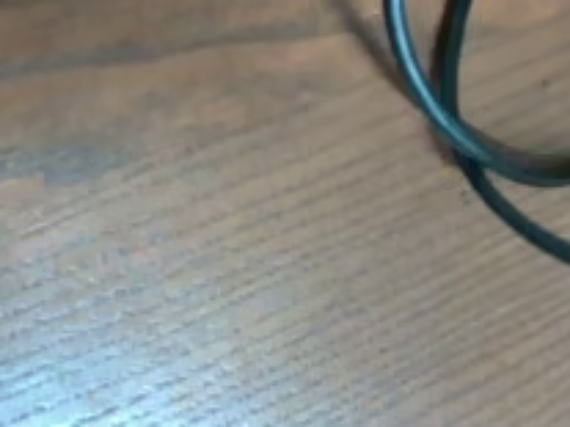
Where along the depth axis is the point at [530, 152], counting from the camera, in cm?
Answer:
It's roughly 23.0 cm from the lens.
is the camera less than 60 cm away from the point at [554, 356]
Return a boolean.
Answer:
True
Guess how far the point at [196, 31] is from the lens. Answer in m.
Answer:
0.190 m, roughly.
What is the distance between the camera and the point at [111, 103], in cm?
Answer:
Depth: 18.4 cm.
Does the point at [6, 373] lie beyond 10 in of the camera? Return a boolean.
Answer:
False
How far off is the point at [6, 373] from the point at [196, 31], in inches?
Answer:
Roughly 3.1 in in a straight line.
